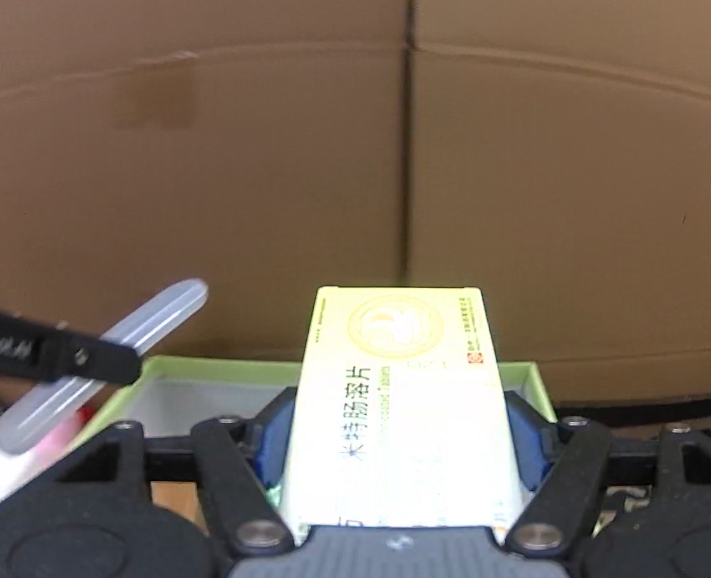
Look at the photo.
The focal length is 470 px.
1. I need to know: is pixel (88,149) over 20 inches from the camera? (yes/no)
no
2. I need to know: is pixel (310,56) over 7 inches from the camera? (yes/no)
yes
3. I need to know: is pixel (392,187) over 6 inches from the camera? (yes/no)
yes
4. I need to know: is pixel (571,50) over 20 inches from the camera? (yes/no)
no
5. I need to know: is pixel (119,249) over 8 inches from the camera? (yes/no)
yes
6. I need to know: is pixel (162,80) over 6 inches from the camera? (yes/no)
yes
